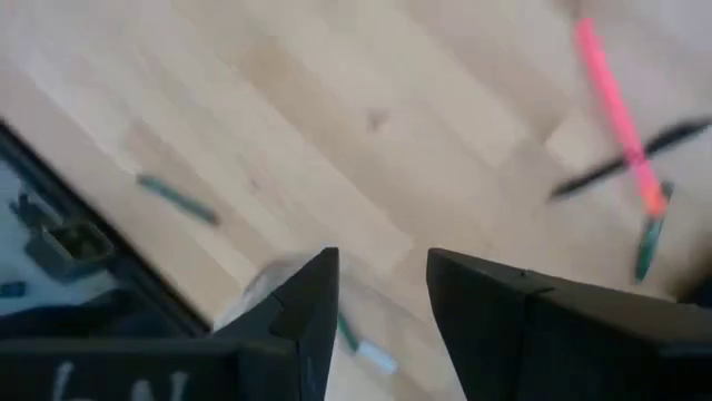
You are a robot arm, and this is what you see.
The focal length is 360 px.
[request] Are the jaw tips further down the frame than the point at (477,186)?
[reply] Yes.
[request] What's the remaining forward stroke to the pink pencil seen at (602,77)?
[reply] 23.2 cm.
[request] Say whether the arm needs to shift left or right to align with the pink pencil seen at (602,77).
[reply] Right.
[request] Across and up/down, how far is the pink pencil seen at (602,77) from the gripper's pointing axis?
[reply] Right by 20.3 cm, up by 4.7 cm.
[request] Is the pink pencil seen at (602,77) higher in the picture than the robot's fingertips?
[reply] Yes.
